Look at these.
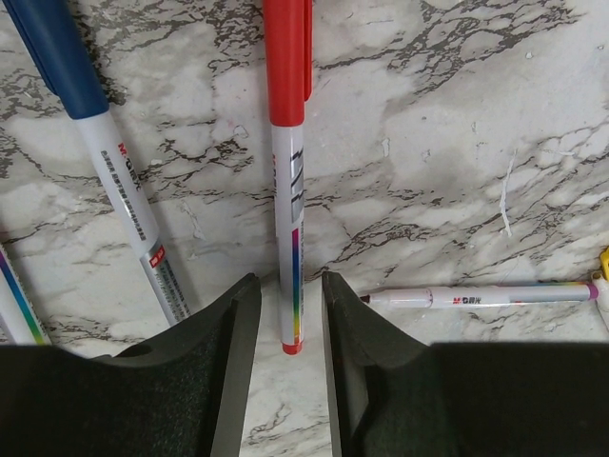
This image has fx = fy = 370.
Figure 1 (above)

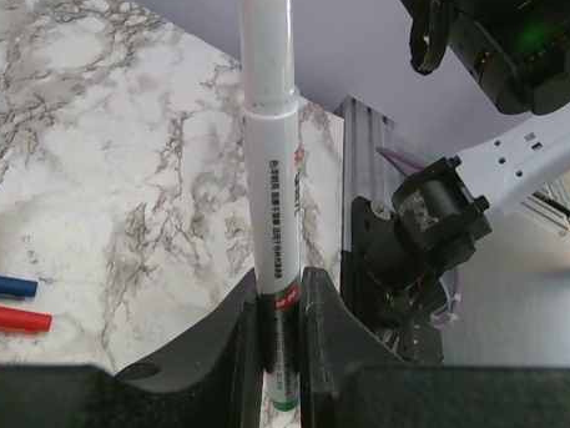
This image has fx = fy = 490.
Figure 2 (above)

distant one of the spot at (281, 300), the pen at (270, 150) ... spot at (281, 300)
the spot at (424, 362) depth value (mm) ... 484
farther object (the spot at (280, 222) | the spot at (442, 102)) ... spot at (442, 102)
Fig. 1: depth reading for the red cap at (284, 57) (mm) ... 104
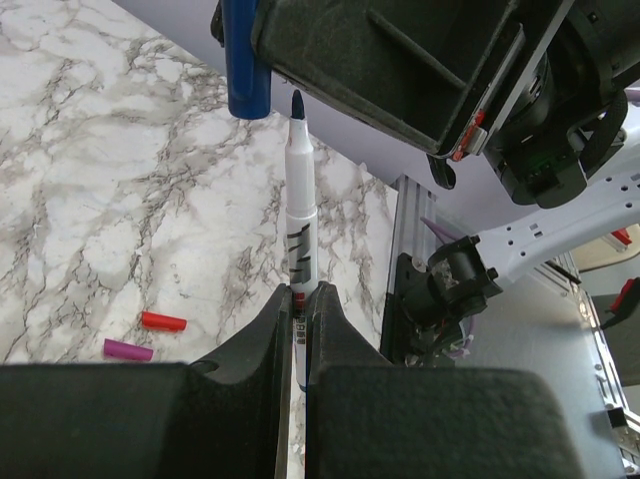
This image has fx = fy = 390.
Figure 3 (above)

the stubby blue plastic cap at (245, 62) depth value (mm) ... 89
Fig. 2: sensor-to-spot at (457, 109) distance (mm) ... 728
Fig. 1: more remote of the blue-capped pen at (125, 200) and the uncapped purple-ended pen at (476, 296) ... uncapped purple-ended pen
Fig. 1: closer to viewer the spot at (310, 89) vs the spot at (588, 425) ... spot at (588, 425)
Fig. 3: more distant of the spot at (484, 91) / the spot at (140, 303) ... spot at (140, 303)
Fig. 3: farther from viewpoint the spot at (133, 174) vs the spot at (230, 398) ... spot at (133, 174)
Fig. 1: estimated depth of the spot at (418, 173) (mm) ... 144
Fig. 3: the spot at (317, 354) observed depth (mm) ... 83
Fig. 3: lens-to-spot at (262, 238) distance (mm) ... 503
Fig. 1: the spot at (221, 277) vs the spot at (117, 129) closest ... spot at (117, 129)
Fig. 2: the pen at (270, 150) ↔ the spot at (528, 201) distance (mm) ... 895
